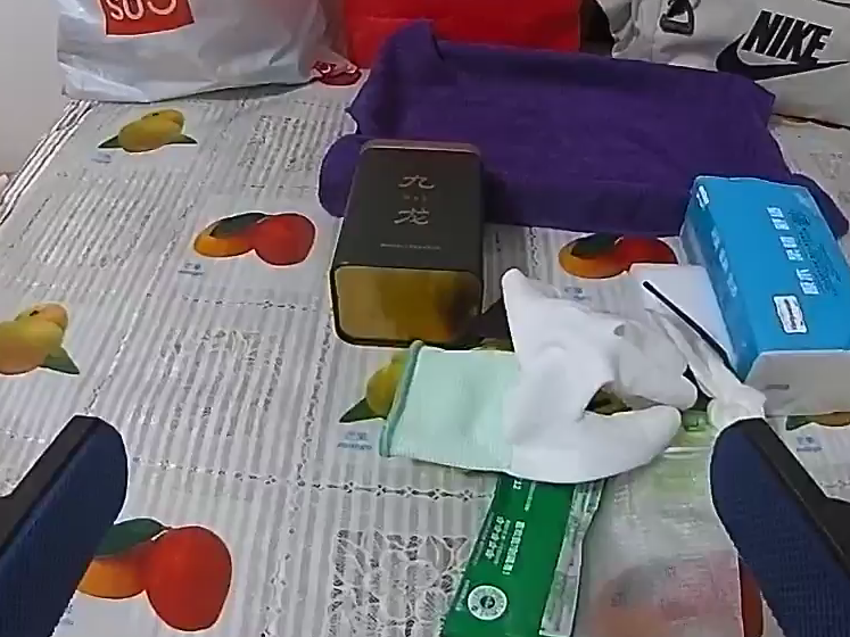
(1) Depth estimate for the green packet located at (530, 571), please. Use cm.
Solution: 28.3 centimetres, roughly.
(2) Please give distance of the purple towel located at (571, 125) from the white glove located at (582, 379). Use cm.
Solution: About 34.1 centimetres, straight-line.
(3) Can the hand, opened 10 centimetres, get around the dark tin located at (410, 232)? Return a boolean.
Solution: true
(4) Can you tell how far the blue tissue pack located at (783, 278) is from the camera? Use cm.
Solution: About 35.8 centimetres.
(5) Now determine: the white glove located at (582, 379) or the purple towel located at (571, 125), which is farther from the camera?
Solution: The purple towel is further.
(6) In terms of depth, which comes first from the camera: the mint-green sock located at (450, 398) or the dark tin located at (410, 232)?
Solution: That would be the mint-green sock.
